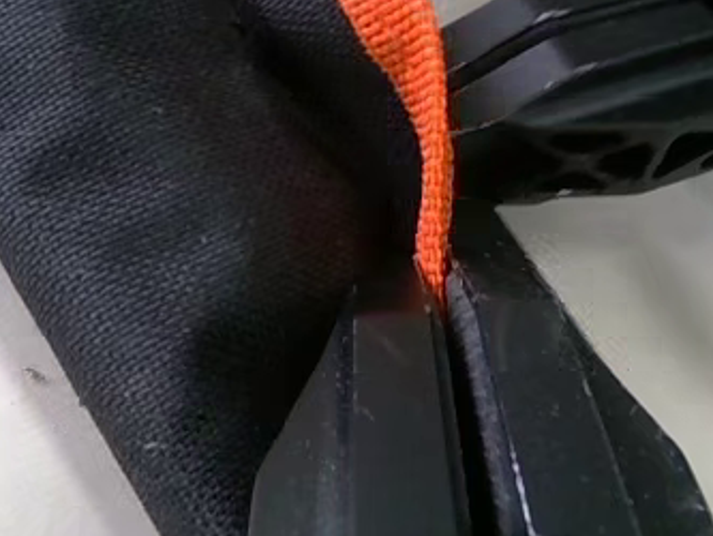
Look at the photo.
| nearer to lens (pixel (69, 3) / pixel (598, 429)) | pixel (598, 429) |
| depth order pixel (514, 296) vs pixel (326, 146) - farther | pixel (326, 146) |
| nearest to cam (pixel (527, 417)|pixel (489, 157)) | pixel (527, 417) |
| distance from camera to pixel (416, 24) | 0.096 meters |
